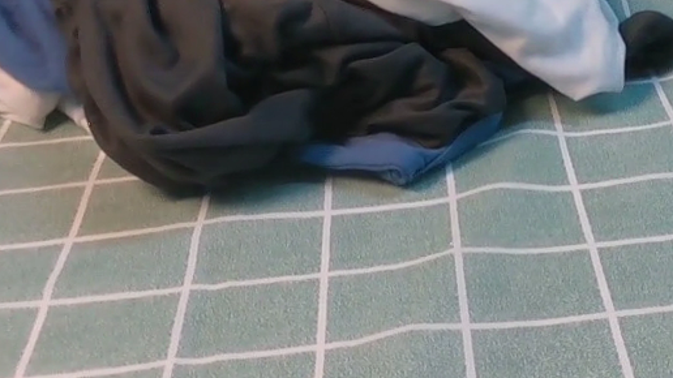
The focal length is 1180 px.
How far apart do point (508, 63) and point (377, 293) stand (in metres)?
0.13

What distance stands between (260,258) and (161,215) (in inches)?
2.09

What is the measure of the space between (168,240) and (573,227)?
0.489ft

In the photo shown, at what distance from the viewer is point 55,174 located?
50.1 centimetres

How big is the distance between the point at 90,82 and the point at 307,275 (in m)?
0.12

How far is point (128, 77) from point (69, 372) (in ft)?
0.39

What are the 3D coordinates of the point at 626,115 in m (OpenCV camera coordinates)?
(0.120, -0.031, 0.479)

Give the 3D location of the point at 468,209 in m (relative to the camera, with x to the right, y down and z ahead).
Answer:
(0.049, 0.008, 0.436)

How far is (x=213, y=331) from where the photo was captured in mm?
399

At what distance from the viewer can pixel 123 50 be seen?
45.6 cm

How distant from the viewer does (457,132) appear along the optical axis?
46.0cm

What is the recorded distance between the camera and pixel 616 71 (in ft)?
1.56

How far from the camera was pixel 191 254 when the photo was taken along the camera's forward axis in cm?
43.7

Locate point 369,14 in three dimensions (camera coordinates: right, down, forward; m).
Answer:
(0.013, -0.067, 0.454)

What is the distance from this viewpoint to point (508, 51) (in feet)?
1.53

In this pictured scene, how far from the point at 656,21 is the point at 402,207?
5.73 inches

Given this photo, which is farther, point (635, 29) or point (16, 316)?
point (635, 29)

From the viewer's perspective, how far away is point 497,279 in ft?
1.31

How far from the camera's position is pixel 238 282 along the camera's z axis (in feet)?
1.38
